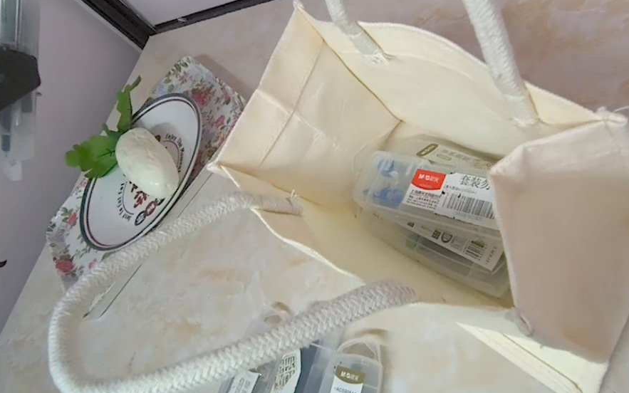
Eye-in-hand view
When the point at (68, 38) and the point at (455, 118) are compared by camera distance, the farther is the point at (68, 38).
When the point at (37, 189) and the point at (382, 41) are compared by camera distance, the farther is the point at (37, 189).
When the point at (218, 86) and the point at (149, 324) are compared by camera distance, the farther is the point at (218, 86).
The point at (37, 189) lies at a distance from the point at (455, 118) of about 68.5 centimetres.
